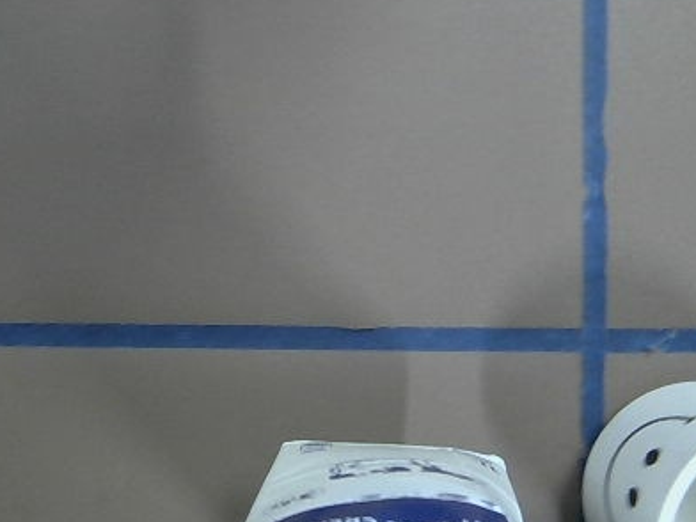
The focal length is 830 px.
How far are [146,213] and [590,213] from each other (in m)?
0.180

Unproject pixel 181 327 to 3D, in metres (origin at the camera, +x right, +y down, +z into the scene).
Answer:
(-0.068, 0.027, 0.334)

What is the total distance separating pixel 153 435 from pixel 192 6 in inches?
6.91

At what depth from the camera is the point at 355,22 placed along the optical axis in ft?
1.114

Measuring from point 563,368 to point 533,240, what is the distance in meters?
0.053

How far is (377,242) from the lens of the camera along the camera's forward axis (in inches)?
13.28

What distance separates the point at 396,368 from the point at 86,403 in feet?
0.418

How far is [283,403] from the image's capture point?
0.334 m

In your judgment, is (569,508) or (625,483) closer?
(625,483)

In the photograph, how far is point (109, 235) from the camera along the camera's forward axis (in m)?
0.334

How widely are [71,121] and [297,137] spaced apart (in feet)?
0.302

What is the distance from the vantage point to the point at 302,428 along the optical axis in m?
0.334

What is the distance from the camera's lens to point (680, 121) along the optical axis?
0.343 metres

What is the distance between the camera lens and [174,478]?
0.332m

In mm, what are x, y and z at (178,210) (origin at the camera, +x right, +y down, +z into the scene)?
(-69, -21, 335)

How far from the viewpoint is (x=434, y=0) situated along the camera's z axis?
1.118 ft

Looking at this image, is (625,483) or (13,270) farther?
(13,270)

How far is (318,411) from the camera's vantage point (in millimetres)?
334

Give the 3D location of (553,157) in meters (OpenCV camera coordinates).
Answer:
(0.083, -0.042, 0.340)

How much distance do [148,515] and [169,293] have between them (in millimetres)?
91

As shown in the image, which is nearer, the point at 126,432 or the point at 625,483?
the point at 625,483
